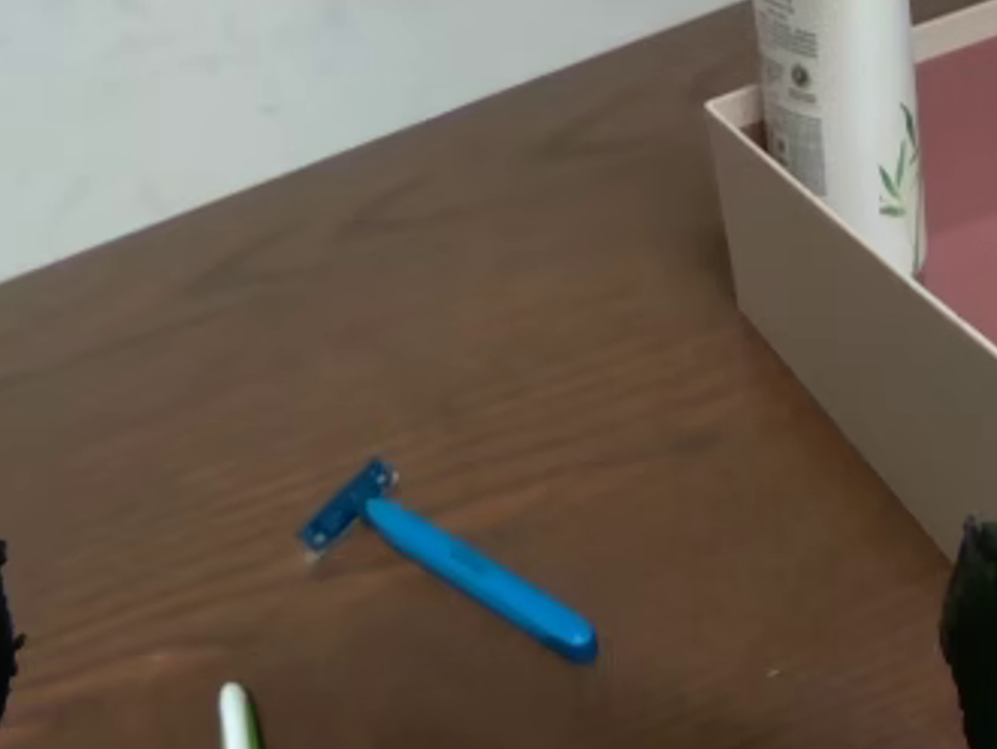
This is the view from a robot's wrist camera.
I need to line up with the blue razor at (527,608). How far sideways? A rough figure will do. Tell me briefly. Should be 2 cm right.
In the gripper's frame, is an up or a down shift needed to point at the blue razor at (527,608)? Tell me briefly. Move the gripper down.
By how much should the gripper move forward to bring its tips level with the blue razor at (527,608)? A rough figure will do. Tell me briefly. About 14 cm, forward only.
